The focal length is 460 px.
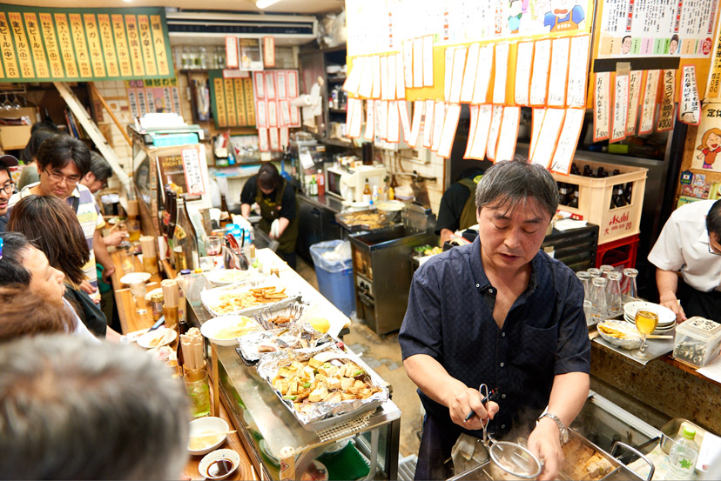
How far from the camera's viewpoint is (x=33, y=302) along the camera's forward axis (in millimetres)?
1108

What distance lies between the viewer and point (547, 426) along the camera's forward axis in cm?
150

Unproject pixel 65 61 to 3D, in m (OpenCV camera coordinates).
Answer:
(-3.36, -2.05, 5.22)

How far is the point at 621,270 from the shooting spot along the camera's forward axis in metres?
3.64

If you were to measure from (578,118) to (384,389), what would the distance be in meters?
2.01

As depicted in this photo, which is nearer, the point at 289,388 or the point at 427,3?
the point at 289,388

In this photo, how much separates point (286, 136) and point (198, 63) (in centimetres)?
166

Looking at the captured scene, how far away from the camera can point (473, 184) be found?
438 centimetres

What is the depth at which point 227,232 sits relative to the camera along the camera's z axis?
11.1 feet

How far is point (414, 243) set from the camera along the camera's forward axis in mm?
4793

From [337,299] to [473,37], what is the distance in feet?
10.1

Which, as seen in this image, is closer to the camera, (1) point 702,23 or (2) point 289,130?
(1) point 702,23

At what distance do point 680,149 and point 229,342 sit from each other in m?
3.36

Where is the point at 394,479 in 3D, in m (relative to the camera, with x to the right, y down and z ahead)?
(0.13, 0.88, 1.68)

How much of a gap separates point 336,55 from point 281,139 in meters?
1.59

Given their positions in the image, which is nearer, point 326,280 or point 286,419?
point 286,419

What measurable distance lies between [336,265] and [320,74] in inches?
124

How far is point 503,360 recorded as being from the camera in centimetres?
176

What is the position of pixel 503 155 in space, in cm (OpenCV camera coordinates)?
(99, -59, 316)

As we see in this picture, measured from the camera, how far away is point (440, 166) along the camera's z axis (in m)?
5.12

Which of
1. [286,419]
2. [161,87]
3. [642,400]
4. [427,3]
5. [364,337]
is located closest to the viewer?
[286,419]

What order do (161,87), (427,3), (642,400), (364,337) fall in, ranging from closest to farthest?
(642,400) → (427,3) → (364,337) → (161,87)

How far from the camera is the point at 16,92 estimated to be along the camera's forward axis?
19.0ft
